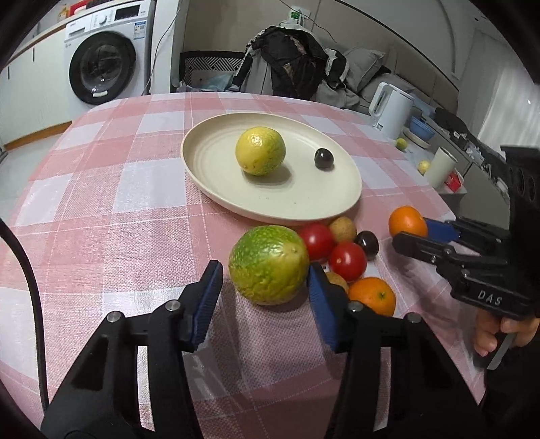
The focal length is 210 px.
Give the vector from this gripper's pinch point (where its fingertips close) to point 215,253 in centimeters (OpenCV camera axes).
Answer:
(-3.5, -0.3, 1.7)

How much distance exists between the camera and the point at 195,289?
8.5 centimetres

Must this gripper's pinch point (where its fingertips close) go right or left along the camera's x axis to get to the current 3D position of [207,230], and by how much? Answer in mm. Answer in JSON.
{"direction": "left", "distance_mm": 45}

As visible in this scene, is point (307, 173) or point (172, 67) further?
point (172, 67)

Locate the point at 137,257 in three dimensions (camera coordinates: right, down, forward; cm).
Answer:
(-9.3, 3.4, 12.9)

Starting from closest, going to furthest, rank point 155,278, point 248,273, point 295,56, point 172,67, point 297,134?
point 248,273, point 155,278, point 297,134, point 295,56, point 172,67

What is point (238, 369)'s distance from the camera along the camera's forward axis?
0.314 ft

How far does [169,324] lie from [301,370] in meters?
0.091

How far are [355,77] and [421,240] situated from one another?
1.494 m

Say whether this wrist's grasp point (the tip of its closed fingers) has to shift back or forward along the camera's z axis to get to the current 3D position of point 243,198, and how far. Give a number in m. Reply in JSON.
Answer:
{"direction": "forward", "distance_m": 0.056}

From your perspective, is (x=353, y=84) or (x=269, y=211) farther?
(x=353, y=84)

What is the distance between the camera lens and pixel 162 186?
0.182 m

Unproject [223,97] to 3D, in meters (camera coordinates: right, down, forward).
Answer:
(-0.085, -0.238, 0.382)

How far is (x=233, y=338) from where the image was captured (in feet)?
0.357

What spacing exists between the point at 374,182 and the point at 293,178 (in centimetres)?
13.2

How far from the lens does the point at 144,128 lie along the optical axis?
25.0cm

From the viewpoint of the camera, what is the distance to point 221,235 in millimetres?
160

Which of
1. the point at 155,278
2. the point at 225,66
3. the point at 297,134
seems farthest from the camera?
the point at 225,66

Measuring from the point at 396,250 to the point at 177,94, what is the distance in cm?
46.4

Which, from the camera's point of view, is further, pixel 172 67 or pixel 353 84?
pixel 353 84

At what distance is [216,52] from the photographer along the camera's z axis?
4.146 ft

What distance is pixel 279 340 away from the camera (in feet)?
0.371

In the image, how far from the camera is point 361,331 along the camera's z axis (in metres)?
0.057

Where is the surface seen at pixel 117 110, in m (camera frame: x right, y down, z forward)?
(-0.280, -0.192, 0.287)

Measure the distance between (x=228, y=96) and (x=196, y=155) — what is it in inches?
10.28

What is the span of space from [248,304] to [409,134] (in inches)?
47.15

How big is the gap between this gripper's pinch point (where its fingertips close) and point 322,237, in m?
0.048
